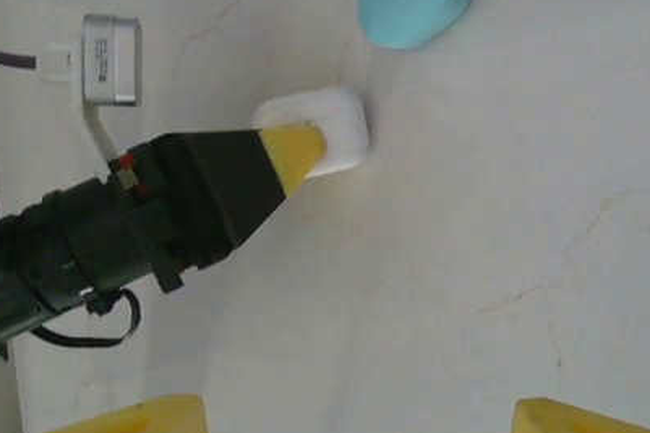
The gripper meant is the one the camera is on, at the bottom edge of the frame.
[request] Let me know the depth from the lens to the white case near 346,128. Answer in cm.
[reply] About 33.3 cm
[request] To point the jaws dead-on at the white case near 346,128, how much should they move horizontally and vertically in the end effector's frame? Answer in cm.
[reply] 0.6 cm left; 4.4 cm down
